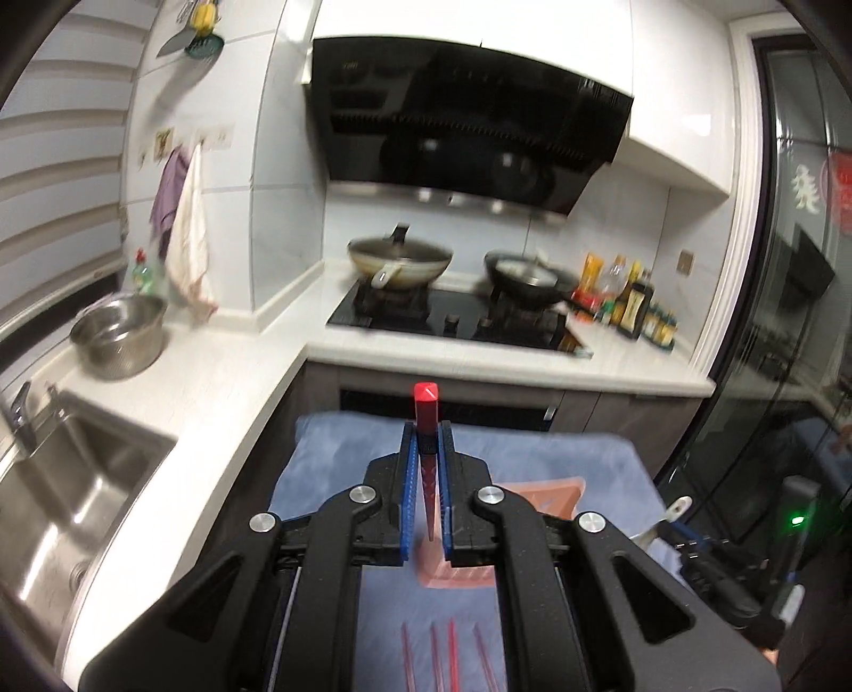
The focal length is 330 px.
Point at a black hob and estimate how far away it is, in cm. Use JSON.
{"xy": [424, 311], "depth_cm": 97.7}
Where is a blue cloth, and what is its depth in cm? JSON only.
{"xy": [335, 447], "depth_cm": 53.9}
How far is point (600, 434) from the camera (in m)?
0.901
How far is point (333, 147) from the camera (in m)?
0.905
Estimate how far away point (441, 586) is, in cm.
33.9
